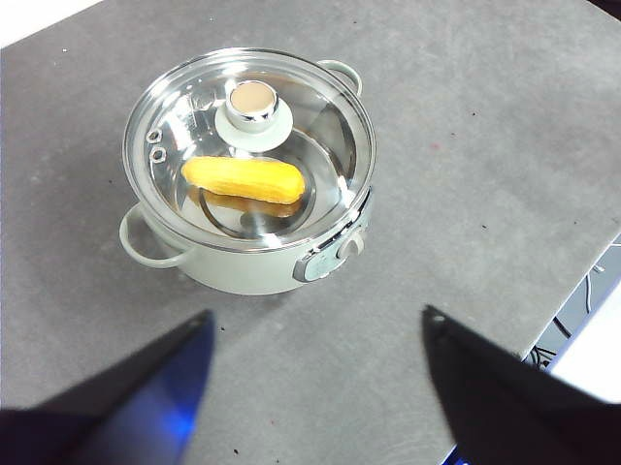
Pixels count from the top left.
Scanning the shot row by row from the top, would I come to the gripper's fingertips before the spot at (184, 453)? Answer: yes
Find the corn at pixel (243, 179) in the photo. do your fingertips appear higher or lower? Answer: lower
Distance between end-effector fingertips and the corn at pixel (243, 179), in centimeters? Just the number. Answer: 33.7
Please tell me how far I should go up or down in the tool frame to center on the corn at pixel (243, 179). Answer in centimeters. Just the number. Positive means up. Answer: -3.4
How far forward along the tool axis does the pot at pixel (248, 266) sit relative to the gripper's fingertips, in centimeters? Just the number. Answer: 24.9
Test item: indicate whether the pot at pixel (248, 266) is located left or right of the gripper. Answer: left
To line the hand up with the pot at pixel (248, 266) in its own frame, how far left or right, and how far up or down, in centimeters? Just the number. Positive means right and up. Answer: -6.3, -9.7
